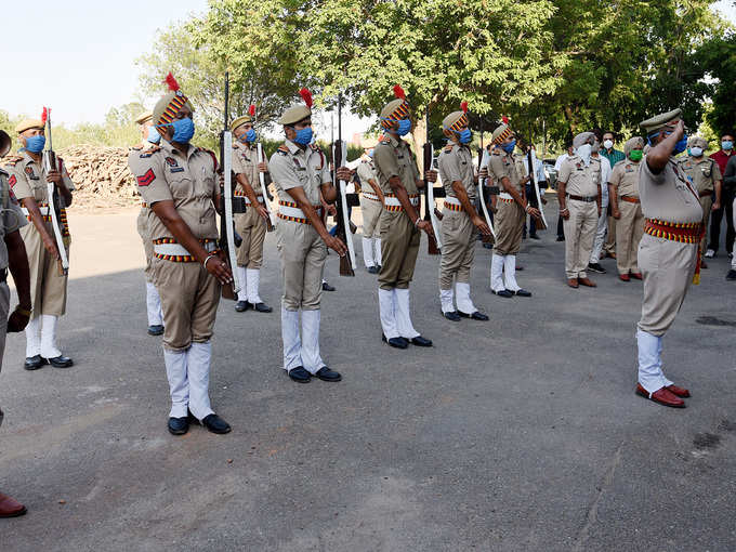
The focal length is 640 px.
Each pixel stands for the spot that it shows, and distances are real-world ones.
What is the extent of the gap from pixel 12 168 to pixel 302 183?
2.45 meters

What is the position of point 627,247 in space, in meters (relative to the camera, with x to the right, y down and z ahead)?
(3.91, -0.43, 9.70)

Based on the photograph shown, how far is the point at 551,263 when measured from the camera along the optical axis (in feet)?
36.7

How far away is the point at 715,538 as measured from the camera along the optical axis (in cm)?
307

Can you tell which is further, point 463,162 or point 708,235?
point 708,235

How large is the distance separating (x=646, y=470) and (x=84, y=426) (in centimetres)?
362

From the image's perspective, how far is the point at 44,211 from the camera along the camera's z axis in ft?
18.2

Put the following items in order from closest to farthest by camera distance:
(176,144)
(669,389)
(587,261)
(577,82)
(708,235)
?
(176,144), (669,389), (587,261), (708,235), (577,82)

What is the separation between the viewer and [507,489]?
11.6 ft

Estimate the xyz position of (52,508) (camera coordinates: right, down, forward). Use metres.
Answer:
(-1.66, 1.22, 3.38)

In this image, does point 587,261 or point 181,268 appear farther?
point 587,261

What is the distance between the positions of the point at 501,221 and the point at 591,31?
19.4 m

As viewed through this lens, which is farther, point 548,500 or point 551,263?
point 551,263

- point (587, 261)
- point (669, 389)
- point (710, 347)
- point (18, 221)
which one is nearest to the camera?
point (18, 221)

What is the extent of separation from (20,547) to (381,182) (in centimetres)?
429

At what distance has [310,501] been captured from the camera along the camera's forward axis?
3.41m

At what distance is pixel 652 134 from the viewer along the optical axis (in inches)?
186

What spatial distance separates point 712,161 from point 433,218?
6.60 metres

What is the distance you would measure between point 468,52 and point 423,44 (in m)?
2.49

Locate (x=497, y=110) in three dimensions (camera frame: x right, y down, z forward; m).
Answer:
(5.33, -6.80, 26.52)

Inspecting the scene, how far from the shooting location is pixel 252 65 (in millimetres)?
26766

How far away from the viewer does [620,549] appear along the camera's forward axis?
2.98 m

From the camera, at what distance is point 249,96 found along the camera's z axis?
37.8m
